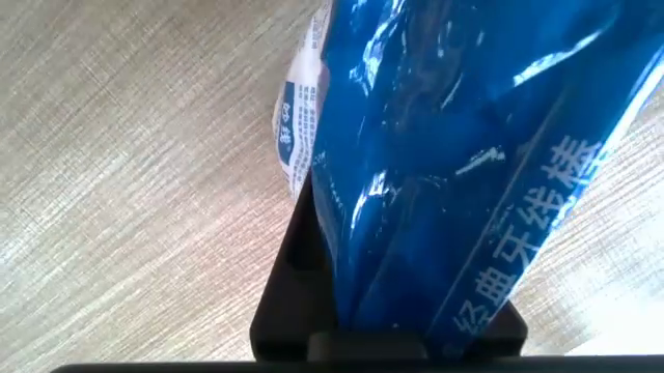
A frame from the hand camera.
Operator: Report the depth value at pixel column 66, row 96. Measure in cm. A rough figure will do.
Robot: 17 centimetres.
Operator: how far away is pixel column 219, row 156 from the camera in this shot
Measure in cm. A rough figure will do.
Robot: 17 centimetres.
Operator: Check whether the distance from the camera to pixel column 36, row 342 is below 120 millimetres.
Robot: No.
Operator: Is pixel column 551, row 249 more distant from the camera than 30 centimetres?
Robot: No.
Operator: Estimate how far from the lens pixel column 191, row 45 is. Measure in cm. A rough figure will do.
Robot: 16 centimetres.
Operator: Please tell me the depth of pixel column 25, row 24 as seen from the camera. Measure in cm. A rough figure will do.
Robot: 16 centimetres.
